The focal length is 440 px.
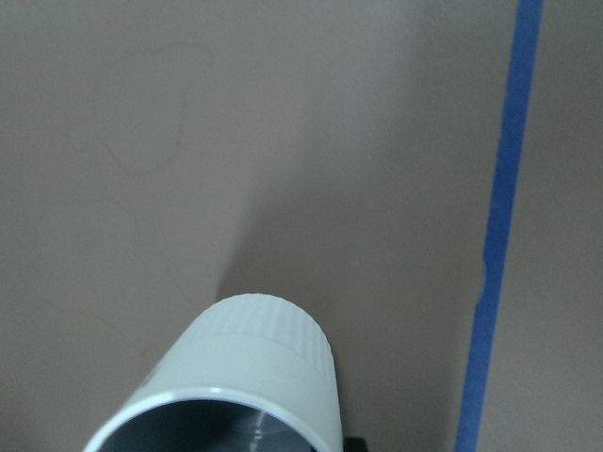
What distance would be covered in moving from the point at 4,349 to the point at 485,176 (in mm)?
332

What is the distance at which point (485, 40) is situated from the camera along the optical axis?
0.197 metres

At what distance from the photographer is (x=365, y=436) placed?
238 mm

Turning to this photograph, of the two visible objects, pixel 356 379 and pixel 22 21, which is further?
pixel 22 21

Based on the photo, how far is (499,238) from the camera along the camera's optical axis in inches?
8.13

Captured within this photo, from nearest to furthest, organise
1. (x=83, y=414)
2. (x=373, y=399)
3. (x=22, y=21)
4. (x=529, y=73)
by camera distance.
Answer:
(x=529, y=73) → (x=373, y=399) → (x=22, y=21) → (x=83, y=414)

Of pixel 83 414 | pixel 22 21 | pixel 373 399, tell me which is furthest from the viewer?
pixel 83 414

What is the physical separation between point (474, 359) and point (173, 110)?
0.680 feet

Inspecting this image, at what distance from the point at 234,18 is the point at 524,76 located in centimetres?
14.6

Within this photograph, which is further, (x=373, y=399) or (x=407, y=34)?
(x=373, y=399)

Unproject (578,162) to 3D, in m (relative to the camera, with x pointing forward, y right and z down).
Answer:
(0.193, 0.123, -0.028)

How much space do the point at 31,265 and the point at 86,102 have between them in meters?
0.116

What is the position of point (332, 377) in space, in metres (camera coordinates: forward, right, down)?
(0.195, 0.013, 0.068)

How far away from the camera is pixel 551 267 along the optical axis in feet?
0.662

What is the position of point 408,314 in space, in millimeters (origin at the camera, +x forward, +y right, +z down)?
(223, 54, 46)

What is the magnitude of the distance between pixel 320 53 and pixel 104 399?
255mm

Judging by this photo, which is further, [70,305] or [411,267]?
[70,305]

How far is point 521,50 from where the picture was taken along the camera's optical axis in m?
0.194

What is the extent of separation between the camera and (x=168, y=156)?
25.0 centimetres

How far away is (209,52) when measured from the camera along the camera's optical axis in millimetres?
235

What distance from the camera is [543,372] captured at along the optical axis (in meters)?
0.209

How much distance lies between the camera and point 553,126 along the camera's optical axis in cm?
19.4

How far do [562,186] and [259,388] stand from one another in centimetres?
15.9
